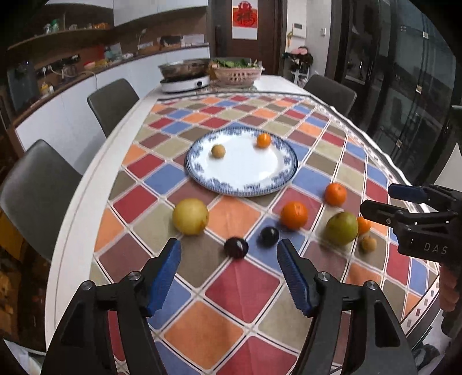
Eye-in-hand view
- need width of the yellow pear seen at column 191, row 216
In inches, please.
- about 2 inches
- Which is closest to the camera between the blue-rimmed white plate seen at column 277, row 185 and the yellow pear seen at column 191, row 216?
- the yellow pear
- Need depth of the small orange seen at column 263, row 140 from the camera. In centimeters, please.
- about 35 centimeters
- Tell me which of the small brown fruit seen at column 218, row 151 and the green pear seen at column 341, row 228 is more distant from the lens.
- the small brown fruit
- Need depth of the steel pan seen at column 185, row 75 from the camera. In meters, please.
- about 0.65 meters
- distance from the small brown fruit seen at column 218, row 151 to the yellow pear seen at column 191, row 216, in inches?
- about 7 inches
